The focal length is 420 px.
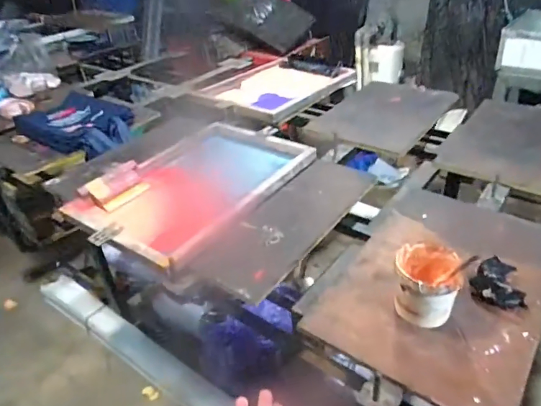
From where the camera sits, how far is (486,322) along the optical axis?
82.3 cm

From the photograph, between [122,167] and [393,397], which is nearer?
[393,397]

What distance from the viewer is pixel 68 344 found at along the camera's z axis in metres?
1.969

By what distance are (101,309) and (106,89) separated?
1.378 m

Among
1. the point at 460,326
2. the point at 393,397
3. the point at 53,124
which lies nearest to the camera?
the point at 393,397

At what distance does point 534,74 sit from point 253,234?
1961 millimetres

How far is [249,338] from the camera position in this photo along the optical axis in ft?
5.238

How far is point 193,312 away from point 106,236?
73.8 cm

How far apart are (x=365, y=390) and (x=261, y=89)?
1619 mm

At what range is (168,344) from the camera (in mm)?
1855

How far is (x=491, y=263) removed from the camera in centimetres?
88.7

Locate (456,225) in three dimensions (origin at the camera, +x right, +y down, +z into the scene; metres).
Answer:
(0.486, 0.059, 1.086)

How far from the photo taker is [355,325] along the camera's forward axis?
0.849 meters

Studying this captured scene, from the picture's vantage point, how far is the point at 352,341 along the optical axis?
2.654ft

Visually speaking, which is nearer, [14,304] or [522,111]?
[522,111]

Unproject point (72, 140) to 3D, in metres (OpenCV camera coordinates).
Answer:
(-0.808, -0.254, 1.730)

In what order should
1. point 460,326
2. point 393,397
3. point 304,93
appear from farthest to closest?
point 304,93, point 460,326, point 393,397

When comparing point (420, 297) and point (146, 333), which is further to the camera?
point (146, 333)

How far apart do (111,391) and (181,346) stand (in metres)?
0.346

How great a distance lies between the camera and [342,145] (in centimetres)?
149.3

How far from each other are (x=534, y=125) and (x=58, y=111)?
6.538 feet

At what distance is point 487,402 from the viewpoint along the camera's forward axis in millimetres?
695

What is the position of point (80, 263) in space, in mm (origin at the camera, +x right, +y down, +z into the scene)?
(-1060, 338, 2363)
